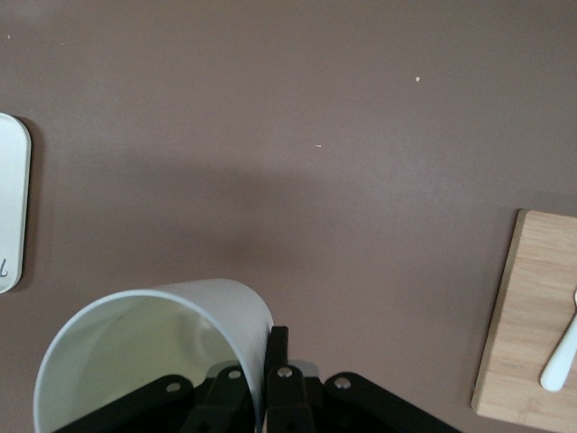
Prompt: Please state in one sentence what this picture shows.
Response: A black robotic gripper is positioned at a white, cup-like container above a brown surface, with a wooden board bearing a white-handled utensil on the right and part of a white object on the left.

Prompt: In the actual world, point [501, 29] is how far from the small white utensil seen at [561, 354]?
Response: Just about 35.0 cm.

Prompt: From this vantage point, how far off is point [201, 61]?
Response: That's 39.1 cm.

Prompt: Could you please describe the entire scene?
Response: The view looks down on a plain, brownish surface with a few tiny light specks on it. At the bottom, the black fingers of a gripper are at a white, open container that is tilted to reveal its empty-looking interior. A light wooden board with a white-handled utensil on it is partly visible at the right edge, and a white object with rounded corners and a bit of dark lettering is partly visible at the left edge.

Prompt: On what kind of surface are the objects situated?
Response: A plain, smooth, brownish surface.

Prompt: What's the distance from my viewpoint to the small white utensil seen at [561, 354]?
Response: It's 37.0 cm away.

